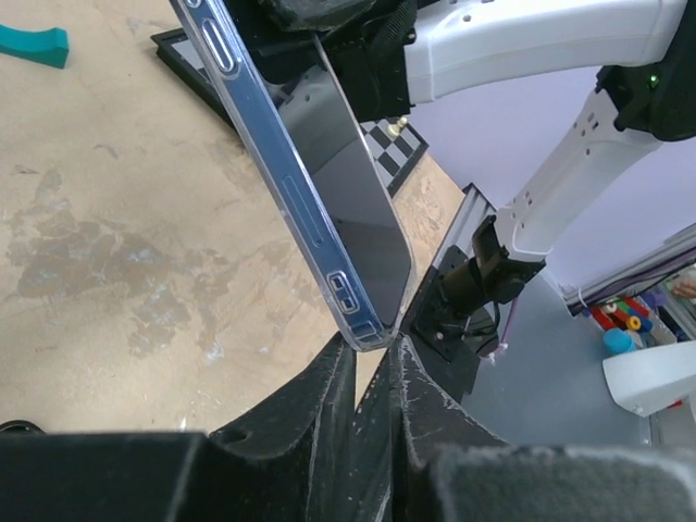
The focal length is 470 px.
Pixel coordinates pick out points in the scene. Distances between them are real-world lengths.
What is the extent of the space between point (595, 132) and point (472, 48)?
0.527 feet

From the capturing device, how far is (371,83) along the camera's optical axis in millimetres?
295

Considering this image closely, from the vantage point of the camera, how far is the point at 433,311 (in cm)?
59.3

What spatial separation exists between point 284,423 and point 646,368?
87.4 centimetres

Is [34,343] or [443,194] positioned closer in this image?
[34,343]

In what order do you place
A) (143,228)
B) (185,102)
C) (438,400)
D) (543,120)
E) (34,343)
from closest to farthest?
(438,400) → (34,343) → (143,228) → (185,102) → (543,120)

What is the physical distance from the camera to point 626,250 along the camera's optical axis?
0.786 metres

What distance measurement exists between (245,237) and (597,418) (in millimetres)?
629

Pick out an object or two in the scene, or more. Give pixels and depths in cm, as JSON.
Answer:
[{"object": "phone case", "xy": [297, 207], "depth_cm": 10.5}]

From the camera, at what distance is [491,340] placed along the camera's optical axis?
630 millimetres

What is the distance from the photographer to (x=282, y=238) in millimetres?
519

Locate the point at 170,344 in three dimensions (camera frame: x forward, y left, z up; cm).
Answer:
(39.0, 14.2, -6.7)

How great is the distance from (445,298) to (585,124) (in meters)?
0.290

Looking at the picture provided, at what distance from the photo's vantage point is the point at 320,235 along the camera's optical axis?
4.21 inches

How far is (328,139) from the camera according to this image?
15.6cm

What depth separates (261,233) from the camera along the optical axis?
1.653 ft

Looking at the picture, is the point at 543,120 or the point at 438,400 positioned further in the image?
the point at 543,120

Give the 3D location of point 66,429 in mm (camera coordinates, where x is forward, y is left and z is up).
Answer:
(323, 184, -110)
